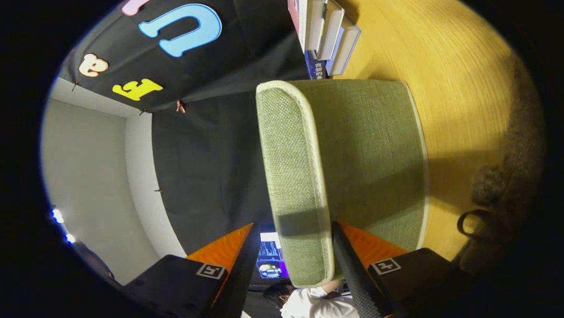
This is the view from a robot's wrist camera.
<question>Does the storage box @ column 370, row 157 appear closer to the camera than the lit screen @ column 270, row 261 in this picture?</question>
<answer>yes</answer>
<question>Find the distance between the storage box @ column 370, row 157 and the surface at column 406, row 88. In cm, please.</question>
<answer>About 12.1 centimeters, straight-line.</answer>
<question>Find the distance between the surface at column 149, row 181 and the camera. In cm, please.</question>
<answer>I'd estimate 128.6 centimeters.</answer>
